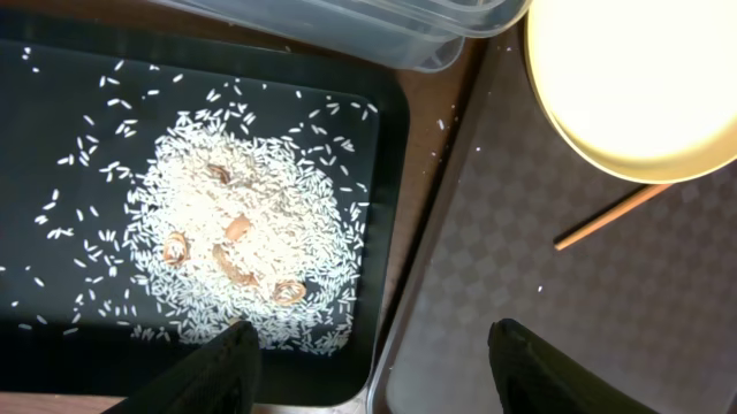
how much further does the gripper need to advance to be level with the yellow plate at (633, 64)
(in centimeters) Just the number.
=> 18.0
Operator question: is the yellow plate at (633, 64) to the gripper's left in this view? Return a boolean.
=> False
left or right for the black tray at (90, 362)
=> left
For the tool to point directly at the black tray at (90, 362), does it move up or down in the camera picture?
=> down
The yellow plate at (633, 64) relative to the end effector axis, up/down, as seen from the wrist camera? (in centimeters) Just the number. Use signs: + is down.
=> -5.0
